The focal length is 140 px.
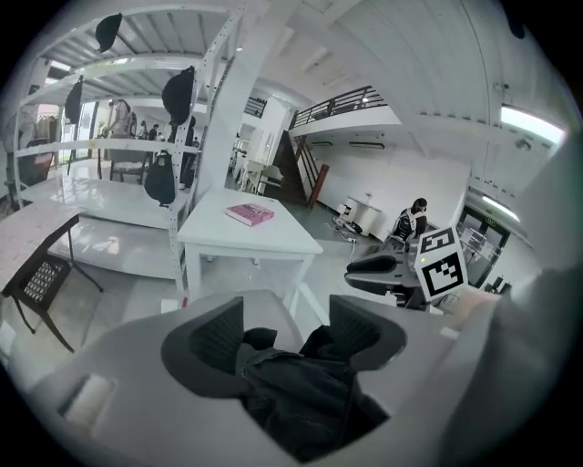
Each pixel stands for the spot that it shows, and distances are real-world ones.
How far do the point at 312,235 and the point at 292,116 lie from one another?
7396 millimetres

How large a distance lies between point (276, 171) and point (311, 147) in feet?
15.24

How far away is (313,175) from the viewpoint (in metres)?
4.12

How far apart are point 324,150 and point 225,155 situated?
19.235 feet

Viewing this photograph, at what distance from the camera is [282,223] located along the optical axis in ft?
2.57

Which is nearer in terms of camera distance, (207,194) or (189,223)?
(189,223)

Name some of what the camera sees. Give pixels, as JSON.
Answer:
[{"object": "clothing", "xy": [301, 391]}]

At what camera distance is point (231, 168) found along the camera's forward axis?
5317 mm

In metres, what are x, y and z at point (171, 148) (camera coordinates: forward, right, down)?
(0.484, -0.560, -0.399)

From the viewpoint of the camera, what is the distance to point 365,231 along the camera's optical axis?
10.617 feet

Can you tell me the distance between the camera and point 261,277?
139.7 cm

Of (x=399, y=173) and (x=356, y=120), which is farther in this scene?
(x=399, y=173)

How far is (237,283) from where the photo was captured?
4.018 feet

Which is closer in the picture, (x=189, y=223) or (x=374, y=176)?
(x=189, y=223)

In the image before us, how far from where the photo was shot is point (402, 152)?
271.5 centimetres

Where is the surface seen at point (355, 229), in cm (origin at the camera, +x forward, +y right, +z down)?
(321.2, 170.0, -3.0)

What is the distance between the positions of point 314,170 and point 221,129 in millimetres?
3870

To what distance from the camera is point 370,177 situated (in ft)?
11.84
